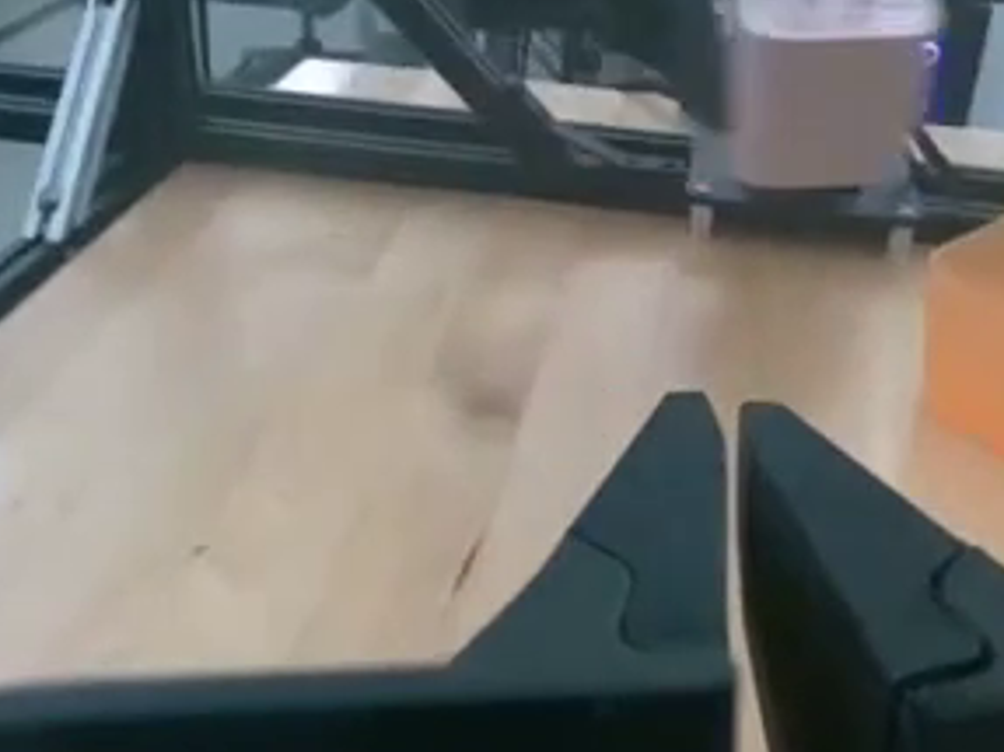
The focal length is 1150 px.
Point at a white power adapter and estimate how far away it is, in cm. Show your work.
Position in the image: (834, 22)
Edge pixels: (729, 76), (925, 76)
Size in the image = 925 - 729 = 196 px
Real size: about 4.3 cm
Distance = focal length * real size / size in the image = 1150 * 4.3 / 196 = 25.2 cm
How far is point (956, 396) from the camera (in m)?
0.472
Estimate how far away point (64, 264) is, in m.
0.538
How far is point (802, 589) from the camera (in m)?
0.080
